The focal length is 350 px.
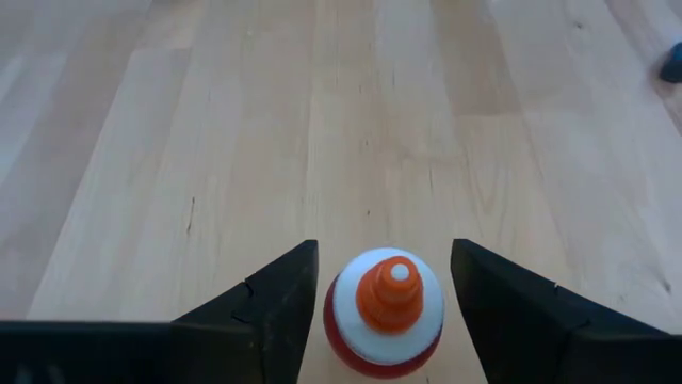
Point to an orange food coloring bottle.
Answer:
(385,314)

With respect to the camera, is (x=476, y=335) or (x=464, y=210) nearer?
(x=476, y=335)

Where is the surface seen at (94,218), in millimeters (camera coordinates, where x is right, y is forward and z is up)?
(-146, 199, -13)

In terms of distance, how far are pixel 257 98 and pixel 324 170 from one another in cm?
7.6

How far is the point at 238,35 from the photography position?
270mm

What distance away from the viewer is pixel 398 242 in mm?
191

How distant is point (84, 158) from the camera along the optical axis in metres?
0.218

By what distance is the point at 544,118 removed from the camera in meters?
0.230

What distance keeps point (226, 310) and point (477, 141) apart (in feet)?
0.657

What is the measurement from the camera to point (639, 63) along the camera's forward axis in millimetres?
253

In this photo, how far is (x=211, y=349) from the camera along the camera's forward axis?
44mm

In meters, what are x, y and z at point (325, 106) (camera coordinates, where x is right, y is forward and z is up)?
(-0.013, 0.236, 0.061)

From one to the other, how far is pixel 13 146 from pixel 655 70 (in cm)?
44.8

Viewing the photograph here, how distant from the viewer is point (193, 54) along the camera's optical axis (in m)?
0.260

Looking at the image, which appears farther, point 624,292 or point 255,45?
point 255,45

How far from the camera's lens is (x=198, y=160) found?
217 mm

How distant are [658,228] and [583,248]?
47 millimetres

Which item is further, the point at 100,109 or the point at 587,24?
the point at 587,24
